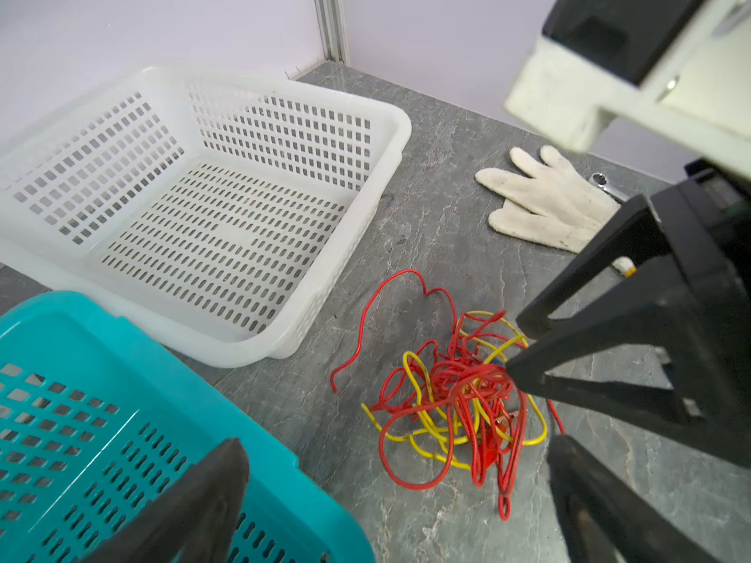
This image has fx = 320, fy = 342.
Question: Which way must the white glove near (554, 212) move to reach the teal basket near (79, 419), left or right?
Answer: left

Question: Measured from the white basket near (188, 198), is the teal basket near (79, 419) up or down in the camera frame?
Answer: down

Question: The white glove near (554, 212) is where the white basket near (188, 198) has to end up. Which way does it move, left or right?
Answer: right

